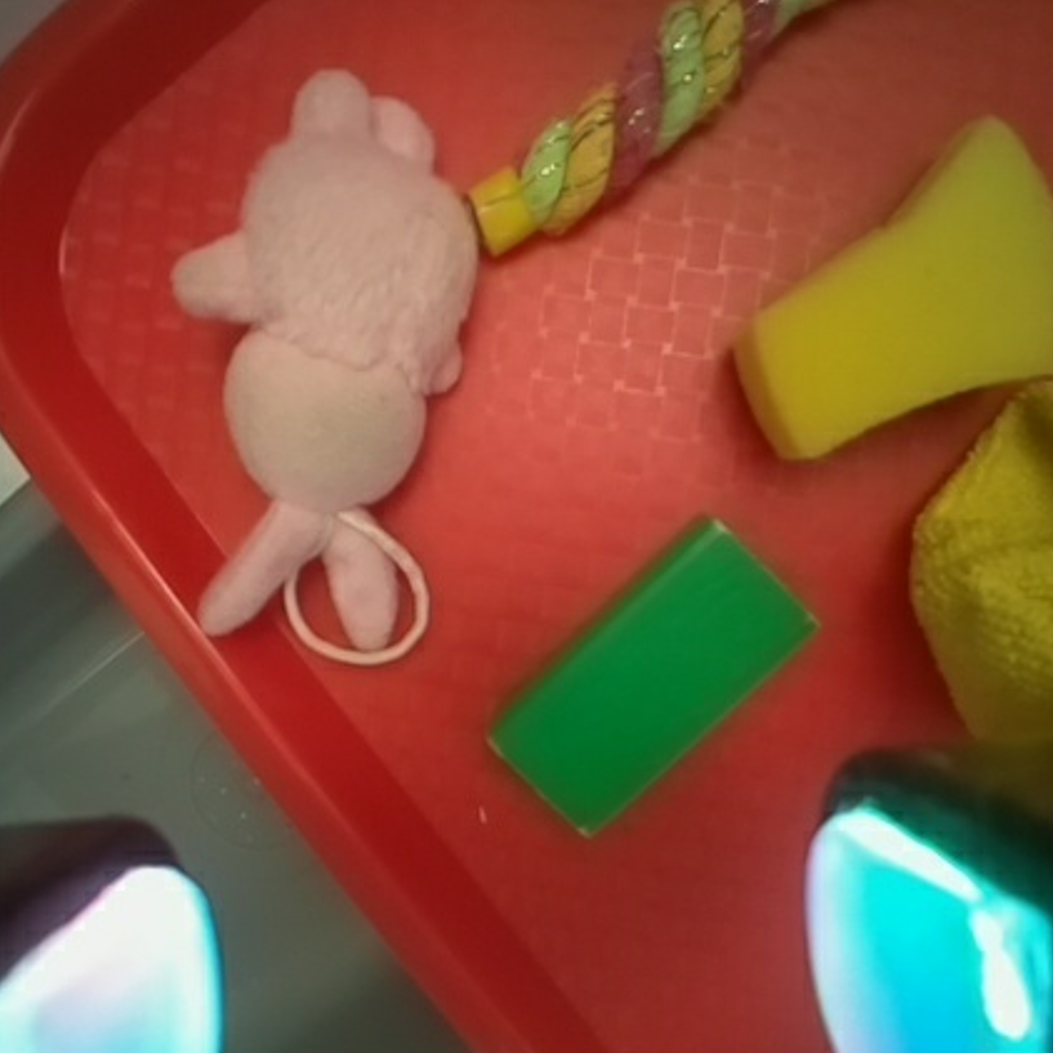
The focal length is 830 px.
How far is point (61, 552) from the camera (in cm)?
17.7
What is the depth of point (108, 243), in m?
0.163
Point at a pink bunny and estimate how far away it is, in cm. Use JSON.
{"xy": [345, 270], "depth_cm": 13.0}
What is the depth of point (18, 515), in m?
0.176
